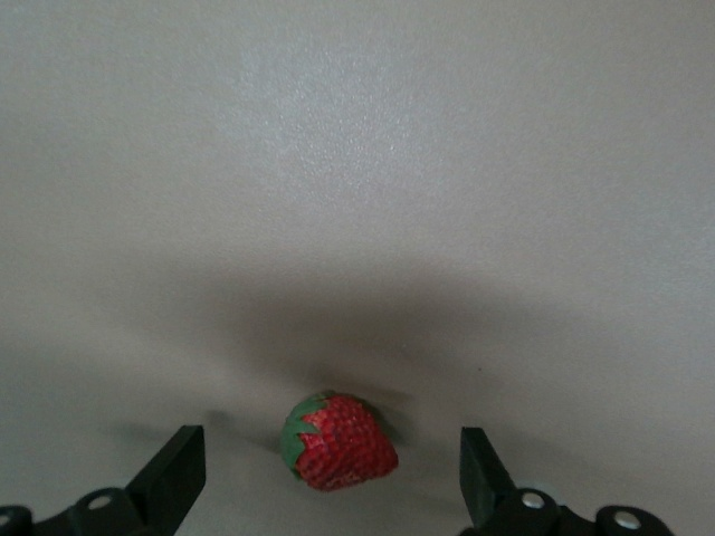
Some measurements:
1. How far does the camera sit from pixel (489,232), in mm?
approximately 154 mm
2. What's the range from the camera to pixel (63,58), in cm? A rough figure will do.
approximately 15 cm
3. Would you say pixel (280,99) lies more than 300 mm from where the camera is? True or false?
false
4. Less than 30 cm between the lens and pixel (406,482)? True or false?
true
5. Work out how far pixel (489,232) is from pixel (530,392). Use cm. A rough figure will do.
approximately 6 cm
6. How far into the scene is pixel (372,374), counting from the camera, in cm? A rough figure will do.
approximately 16 cm
